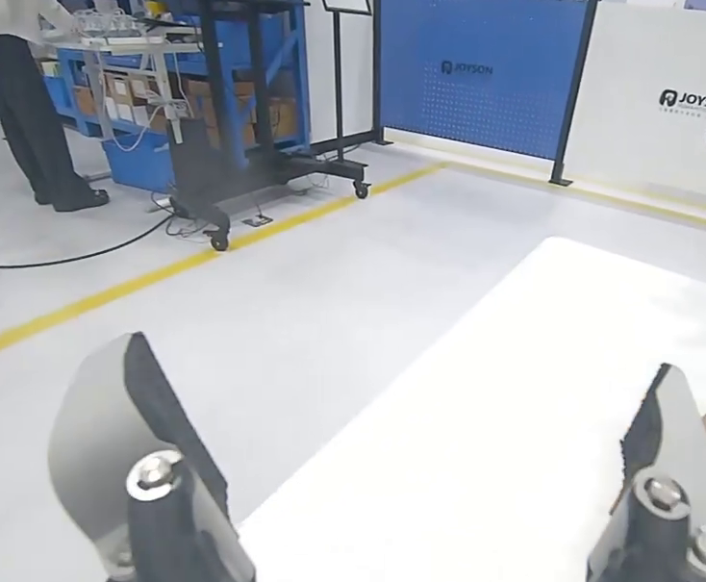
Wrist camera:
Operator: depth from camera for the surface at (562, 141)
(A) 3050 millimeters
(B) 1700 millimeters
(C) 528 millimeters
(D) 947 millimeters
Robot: A
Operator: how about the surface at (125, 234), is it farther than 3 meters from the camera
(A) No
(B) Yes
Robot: A
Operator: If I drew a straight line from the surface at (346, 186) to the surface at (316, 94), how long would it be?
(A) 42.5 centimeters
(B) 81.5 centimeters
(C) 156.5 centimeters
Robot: B
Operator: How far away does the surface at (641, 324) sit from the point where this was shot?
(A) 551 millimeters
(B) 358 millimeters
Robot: A
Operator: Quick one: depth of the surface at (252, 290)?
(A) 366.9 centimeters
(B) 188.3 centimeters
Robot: B
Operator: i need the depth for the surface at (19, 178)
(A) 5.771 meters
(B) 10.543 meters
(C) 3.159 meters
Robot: C
